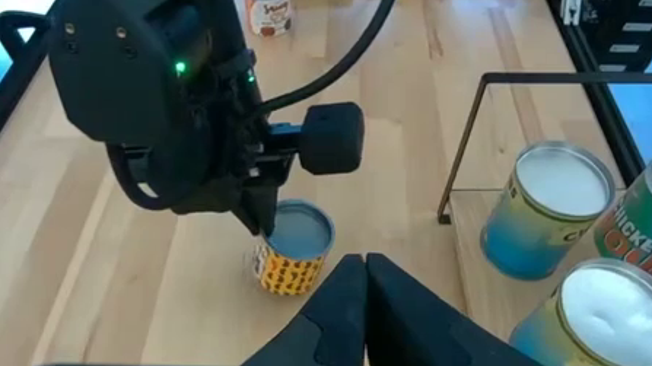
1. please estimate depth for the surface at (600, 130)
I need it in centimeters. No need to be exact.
56 centimeters.
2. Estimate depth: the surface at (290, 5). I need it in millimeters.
657 millimeters.
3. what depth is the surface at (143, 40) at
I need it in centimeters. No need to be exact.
21 centimeters.
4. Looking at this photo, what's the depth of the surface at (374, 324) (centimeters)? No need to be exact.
9 centimeters.
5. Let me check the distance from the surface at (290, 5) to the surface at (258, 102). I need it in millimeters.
400 millimeters.
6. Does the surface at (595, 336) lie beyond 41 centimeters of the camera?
No.
